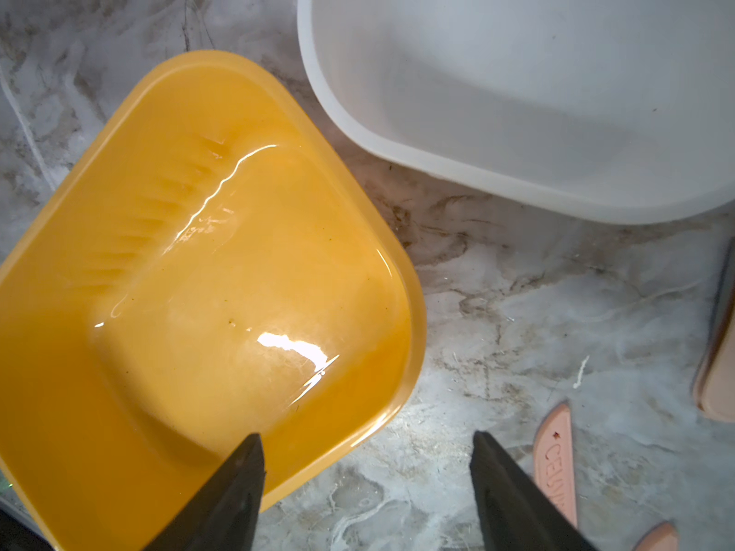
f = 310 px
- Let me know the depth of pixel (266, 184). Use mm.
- 185 mm
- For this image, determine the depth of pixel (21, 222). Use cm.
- 24 cm
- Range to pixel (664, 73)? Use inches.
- 6 in
